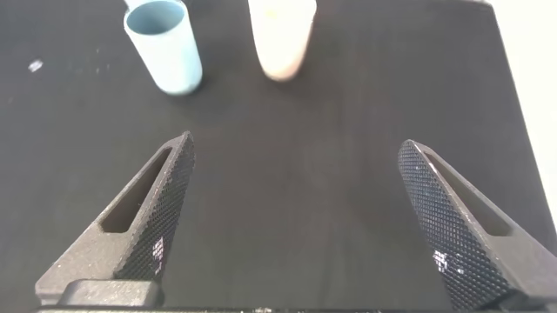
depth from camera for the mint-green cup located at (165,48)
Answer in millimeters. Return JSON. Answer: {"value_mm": 319}
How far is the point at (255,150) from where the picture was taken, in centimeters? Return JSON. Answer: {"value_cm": 35.2}
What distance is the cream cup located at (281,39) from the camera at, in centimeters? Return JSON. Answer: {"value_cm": 33.8}
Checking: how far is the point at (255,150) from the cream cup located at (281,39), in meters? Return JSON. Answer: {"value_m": 0.138}
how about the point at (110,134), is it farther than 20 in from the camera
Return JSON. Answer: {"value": false}
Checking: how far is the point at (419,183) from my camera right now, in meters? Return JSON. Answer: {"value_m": 0.114}
